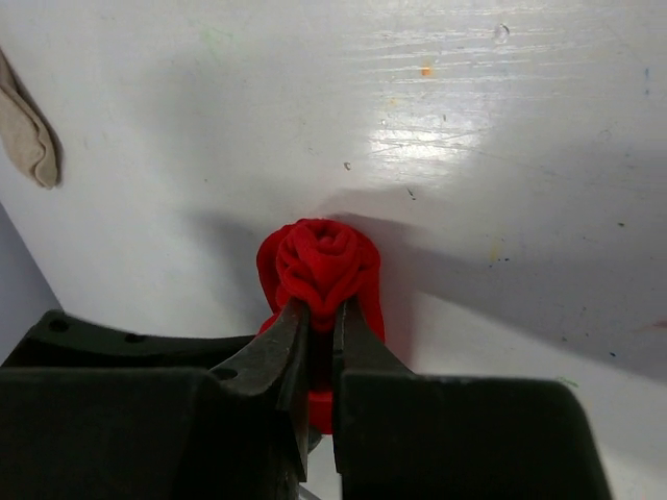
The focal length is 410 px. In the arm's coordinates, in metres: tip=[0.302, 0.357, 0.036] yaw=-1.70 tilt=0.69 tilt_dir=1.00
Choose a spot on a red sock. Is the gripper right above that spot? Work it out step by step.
Red sock: at (318, 260)
Going straight down, the gripper lands at: (364, 266)
Gap right in the picture ~ 0.000 m
Gap up in the picture ~ 0.020 m
Picture right, in the arm's axes = (cos(yaw), sin(yaw)) = (cos(-1.70), sin(-1.70)) = (-0.129, -0.992)
Picture up, in the arm's axes = (-sin(yaw), cos(yaw)) = (0.992, -0.129)
Move = gap right * picture right + gap up * picture up = 0.000 * (-0.129, -0.992) + 0.020 * (0.992, -0.129) = (0.020, -0.003) m
Target = tip + move = (0.302, 0.357) + (0.020, -0.003) = (0.322, 0.354) m
Length of the move = sqrt(0.020**2 + (-0.003)**2) = 0.02022 m
Lined up (within 0.02 m)? 0.02022 >= 0.02, so no
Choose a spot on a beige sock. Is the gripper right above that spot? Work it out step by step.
Beige sock: at (26, 140)
Going straight down, the gripper lands at: (364, 266)
Gap right in the picture ~ -0.277 m
Gap up in the picture ~ 0.002 m
Picture right, in the arm's axes = (cos(yaw), sin(yaw)) = (cos(-1.70), sin(-1.70)) = (-0.129, -0.992)
Picture up, in the arm's axes = (-sin(yaw), cos(yaw)) = (0.992, -0.129)
Move = gap right * picture right + gap up * picture up = -0.277 * (-0.129, -0.992) + 0.002 * (0.992, -0.129) = (0.038, 0.275) m
Target = tip + move = (0.302, 0.357) + (0.038, 0.275) = (0.340, 0.632) m
Length of the move = sqrt(0.038**2 + 0.275**2) = 0.278 m
Lined up (within 0.02 m)? 0.278 >= 0.02, so no
